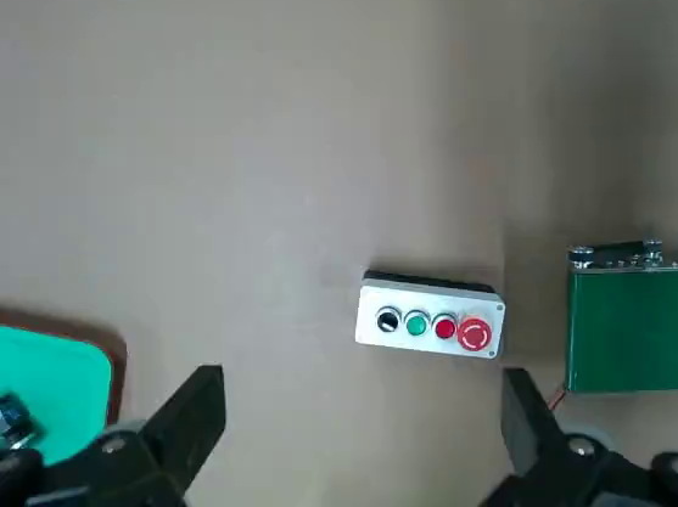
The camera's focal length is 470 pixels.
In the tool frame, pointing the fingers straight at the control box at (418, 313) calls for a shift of 3.3 cm to the right and 10.4 cm down.
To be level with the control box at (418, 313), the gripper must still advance 38.1 cm.
